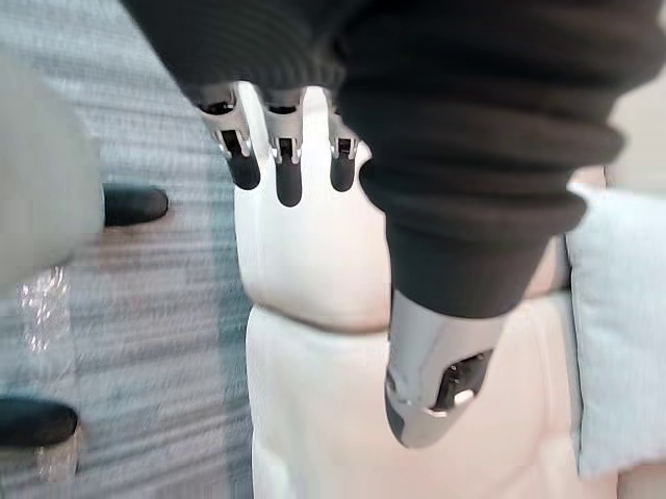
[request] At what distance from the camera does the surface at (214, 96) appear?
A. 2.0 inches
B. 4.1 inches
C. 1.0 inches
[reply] B.
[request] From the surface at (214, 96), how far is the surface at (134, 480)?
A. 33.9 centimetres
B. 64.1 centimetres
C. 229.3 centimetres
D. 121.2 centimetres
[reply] B.
